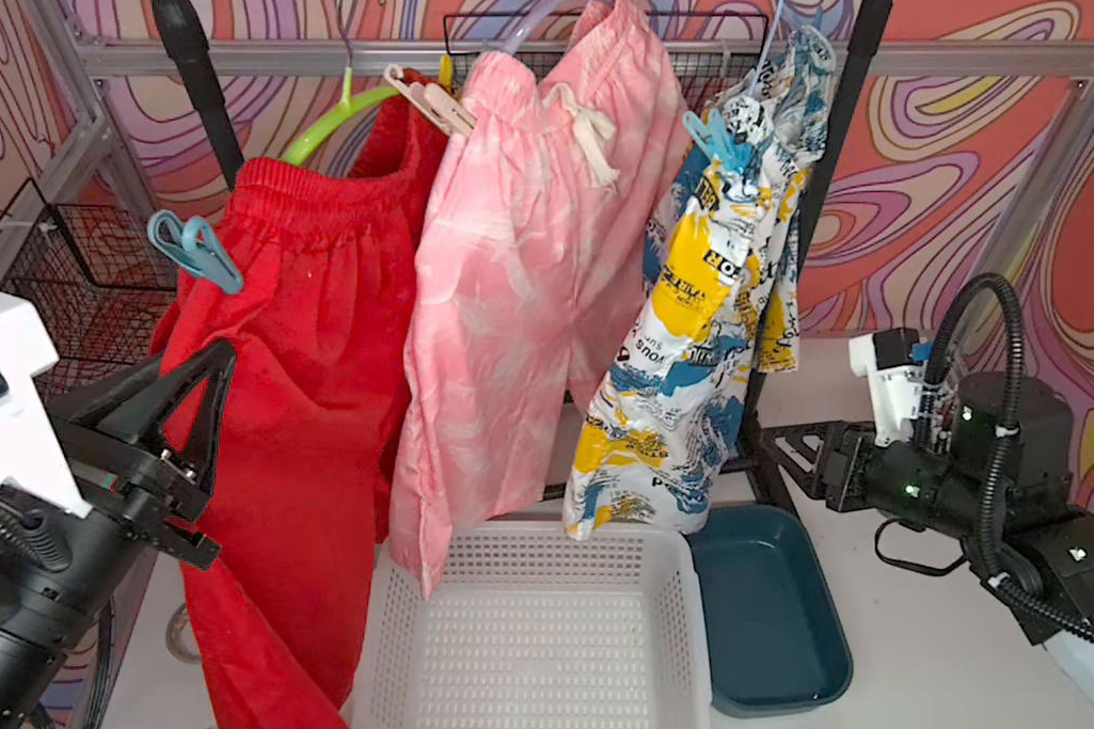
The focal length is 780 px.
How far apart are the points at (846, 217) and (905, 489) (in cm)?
64.9
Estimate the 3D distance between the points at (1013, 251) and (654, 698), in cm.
81.0
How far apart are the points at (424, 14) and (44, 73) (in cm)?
42.7
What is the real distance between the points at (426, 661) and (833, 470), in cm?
52.2
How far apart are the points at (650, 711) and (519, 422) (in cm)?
35.0
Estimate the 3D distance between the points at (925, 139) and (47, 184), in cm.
105.9
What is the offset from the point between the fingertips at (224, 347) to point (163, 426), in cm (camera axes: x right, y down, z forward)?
-0.8, 4.0, -4.6
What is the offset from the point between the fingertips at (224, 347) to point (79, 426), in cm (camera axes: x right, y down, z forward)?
-4.2, 4.0, -5.3
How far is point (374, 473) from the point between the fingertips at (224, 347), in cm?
30.5
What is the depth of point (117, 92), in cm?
94.7
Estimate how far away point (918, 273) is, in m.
1.189
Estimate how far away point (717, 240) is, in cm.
57.6
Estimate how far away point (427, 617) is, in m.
0.921
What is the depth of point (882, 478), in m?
0.598
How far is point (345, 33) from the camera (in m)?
0.914
